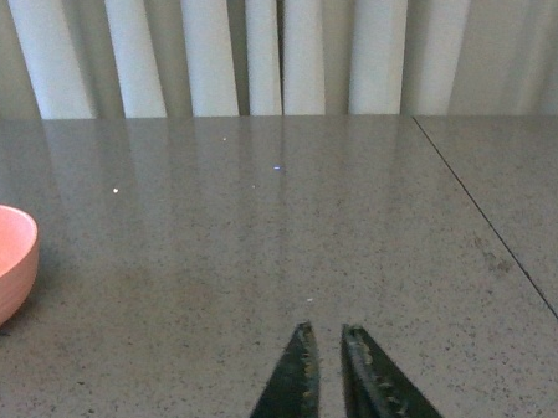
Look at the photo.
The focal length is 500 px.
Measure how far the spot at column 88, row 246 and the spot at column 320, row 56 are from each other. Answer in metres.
0.435

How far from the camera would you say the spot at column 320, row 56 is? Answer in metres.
0.707

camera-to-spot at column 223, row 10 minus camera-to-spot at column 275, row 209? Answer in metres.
0.183

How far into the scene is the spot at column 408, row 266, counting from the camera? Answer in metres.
0.403

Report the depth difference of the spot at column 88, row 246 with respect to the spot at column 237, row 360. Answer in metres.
0.118

